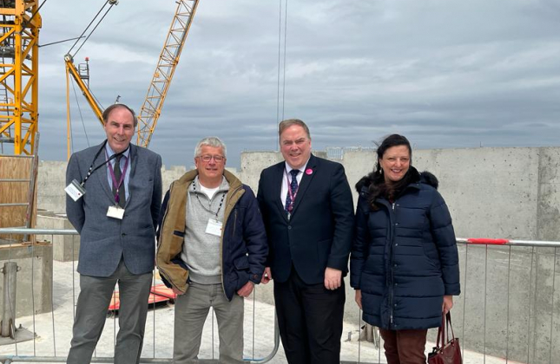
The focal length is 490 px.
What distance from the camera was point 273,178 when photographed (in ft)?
10.7

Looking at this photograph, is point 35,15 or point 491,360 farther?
point 35,15

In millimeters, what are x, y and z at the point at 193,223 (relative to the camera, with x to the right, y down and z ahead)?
(-562, 267, 3139)

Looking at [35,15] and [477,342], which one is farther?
[35,15]

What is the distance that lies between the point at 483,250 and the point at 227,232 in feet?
11.6

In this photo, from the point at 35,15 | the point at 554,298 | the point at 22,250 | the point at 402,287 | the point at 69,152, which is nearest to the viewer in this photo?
the point at 402,287

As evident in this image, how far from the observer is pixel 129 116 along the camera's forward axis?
10.6 feet

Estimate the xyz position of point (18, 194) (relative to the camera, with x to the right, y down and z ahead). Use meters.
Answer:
(-3.55, 0.17, 6.52)

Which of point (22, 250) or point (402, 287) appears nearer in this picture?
point (402, 287)

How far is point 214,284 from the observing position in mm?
3160

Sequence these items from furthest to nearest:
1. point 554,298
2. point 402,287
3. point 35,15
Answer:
point 35,15, point 554,298, point 402,287

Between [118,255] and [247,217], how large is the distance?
868mm

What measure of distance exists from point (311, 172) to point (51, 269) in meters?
4.71

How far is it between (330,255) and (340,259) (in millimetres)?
76

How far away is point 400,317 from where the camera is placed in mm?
2842

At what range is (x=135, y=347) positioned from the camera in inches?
133

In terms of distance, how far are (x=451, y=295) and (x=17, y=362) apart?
3.82 m

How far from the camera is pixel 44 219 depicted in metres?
11.3

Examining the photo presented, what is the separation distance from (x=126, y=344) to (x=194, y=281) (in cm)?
73

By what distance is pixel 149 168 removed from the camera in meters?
3.32

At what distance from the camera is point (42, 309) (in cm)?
629

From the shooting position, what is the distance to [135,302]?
129 inches

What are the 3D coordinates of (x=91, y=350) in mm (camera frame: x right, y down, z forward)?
(-1274, 1142, 3242)
